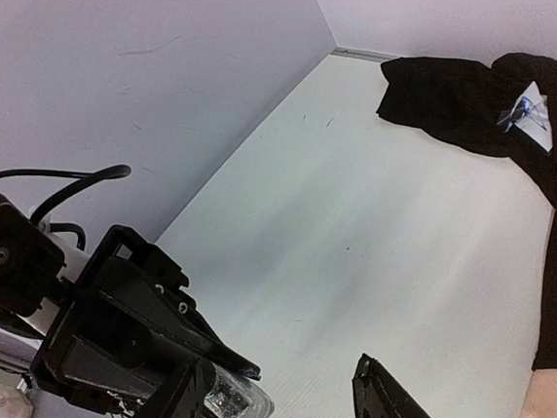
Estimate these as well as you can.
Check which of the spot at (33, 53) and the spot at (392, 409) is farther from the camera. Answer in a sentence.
It would be the spot at (33, 53).
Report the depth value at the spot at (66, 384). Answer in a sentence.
I'd estimate 124 mm.
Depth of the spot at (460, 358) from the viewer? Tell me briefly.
309 mm.
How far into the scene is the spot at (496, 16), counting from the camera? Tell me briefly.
Looks like 398 mm.
